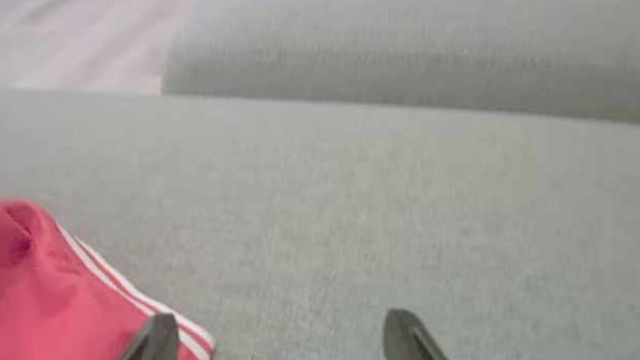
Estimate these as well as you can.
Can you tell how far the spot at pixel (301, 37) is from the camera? 0.525 m
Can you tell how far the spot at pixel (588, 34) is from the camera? 0.491 m
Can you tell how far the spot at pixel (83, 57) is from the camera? 1.405 m
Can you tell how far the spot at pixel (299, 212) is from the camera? 0.235 m
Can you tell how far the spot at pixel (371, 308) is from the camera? 0.186 m
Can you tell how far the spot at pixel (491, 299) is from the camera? 0.191 m
